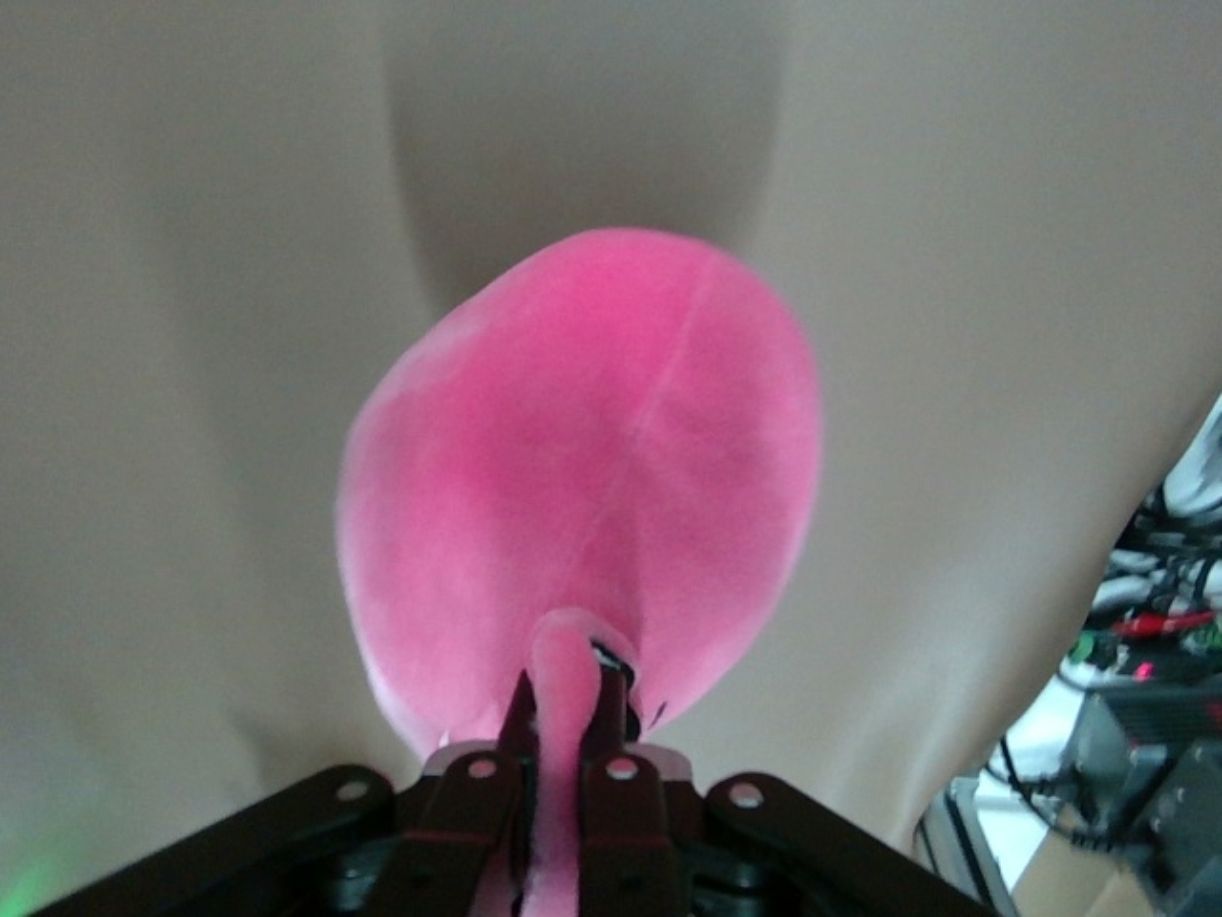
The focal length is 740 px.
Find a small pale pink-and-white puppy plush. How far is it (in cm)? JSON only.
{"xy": [583, 467], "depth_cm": 16.2}
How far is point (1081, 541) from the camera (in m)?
0.406
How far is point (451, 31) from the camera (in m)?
0.279
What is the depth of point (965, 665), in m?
0.468
